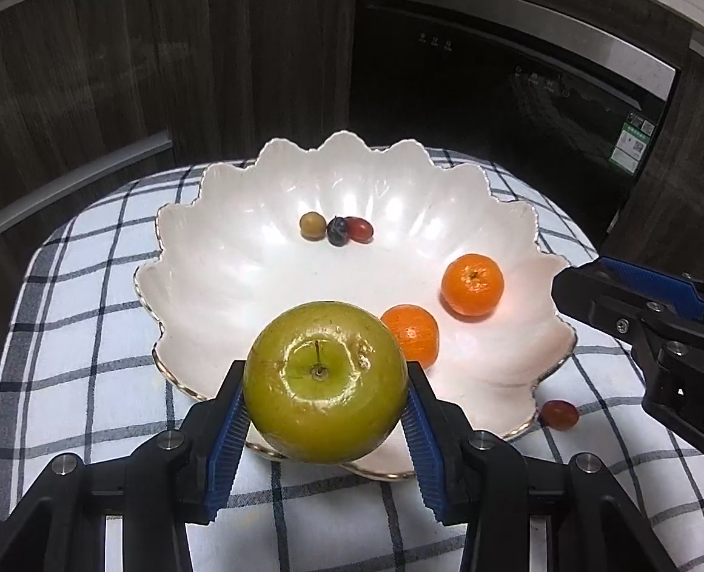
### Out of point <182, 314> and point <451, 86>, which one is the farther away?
point <451, 86>

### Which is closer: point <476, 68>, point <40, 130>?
point <40, 130>

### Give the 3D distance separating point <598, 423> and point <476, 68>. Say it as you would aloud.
fifty-four centimetres

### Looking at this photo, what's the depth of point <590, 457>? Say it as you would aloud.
seven centimetres

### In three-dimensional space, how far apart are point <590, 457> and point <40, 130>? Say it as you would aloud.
sixty-seven centimetres

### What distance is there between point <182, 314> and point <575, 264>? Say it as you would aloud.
thirty-five centimetres

